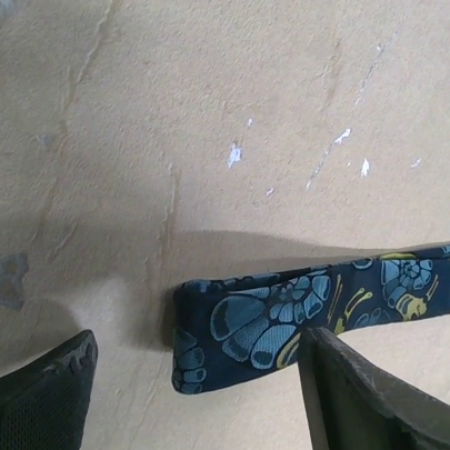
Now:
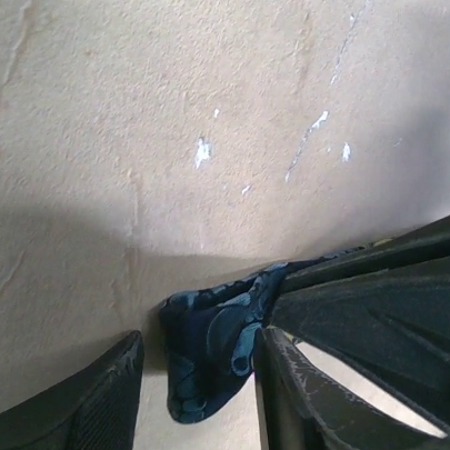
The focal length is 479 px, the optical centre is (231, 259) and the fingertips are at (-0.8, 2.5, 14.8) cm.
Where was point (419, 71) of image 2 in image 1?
[440, 100]
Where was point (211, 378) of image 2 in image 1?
[213, 355]
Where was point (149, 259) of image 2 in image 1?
[179, 243]
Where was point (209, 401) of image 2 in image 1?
[209, 375]
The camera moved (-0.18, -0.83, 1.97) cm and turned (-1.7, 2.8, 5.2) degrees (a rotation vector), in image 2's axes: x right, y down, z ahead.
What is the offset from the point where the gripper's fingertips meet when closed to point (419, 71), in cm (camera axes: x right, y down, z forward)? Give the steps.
Same point in image 1: (440, 100)
Lens distortion: small
Without the rotation = (440, 100) rotated by (1.7, -2.8, -5.2) degrees = (399, 70)
Disparity in x = 399 − 419 = -20 px
Pixels from centre = 399 − 231 = 168 px
Depth = (focal length × move right − pixels from centre × move ahead) / disparity = (479 × (-0.18) − 168 × 1.97) / (-20) = (-86.22 − 330.96) / (-20) = -417.18 / (-20) = 20.9 cm
Right of the camera = (x − centre x) × depth / focal length = (419 − 231) × 20.9 / 479 = 8.2 cm
Down from the camera = (y − centre y) × depth / focal length = (71 − 259) × 20.9 / 479 = -8.2 cm
From the fingertips = (right, down, depth) − fingertips = (8.2, -8.2, 20.9) − (-0.8, 2.5, 14.8) = (9.0, -10.7, 6.1) cm
Between the fingers? no
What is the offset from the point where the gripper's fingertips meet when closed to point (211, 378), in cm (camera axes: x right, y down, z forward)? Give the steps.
Same point in image 1: (213, 355)
Lens distortion: small
Without the rotation = (213, 355) rotated by (1.7, -2.8, -5.2) degrees = (198, 343)
Disparity in y = 343 − 378 = -35 px
Pixels from centre = 343 − 259 = 84 px
Depth = (focal length × move down − pixels from centre × move ahead) / disparity = (479 × (-0.83) − 84 × 1.97) / (-35) = (-397.57 − 165.48) / (-35) = -563.05 / (-35) = 16.1 cm
Right of the camera = (x − centre x) × depth / focal length = (211 − 231) × 16.1 / 479 = -0.7 cm
Down from the camera = (y − centre y) × depth / focal length = (378 − 259) × 16.1 / 479 = 4.0 cm
From the fingertips = (right, down, depth) − fingertips = (-0.7, 4.0, 16.1) − (-0.8, 2.5, 14.8) = (0.1, 1.5, 1.3) cm
Between the fingers? no
